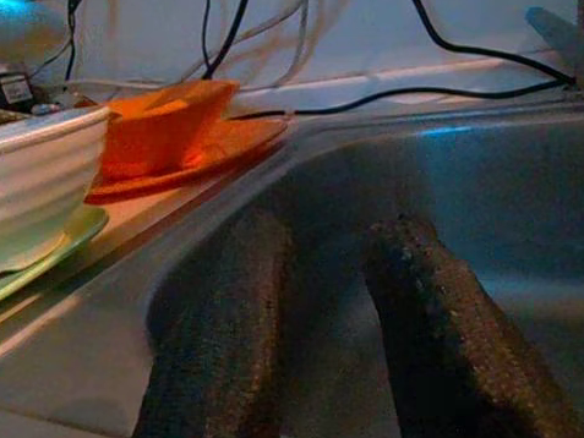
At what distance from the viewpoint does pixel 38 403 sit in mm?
173

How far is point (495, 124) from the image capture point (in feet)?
1.384

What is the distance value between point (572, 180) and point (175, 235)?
0.329 m

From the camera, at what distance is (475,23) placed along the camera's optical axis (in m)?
0.475

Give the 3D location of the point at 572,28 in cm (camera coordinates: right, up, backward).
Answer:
(22.3, 15.2, -37.8)

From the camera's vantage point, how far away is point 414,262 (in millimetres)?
80

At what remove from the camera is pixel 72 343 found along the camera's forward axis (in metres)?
0.206

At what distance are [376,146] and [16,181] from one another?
1.017 feet

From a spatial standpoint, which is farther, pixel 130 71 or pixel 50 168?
pixel 130 71

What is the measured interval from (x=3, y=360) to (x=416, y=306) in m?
0.189

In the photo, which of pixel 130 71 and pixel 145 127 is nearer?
pixel 145 127

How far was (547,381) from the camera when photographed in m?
0.062

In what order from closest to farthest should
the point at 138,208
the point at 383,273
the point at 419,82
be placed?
the point at 383,273 < the point at 138,208 < the point at 419,82

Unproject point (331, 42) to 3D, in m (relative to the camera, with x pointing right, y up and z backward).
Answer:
(0.044, 0.201, -0.547)

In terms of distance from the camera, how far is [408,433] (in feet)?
0.255

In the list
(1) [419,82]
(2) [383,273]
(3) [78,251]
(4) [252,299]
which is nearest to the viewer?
(4) [252,299]

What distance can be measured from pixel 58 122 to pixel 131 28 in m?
0.458

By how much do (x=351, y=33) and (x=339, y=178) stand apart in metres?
0.193

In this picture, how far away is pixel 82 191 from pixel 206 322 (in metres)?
0.226

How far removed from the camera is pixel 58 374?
0.187m

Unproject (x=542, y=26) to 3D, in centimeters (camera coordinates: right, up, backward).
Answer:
(20.6, 15.8, -39.0)

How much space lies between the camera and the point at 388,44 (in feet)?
1.717

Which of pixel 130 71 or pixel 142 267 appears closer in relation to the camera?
pixel 142 267
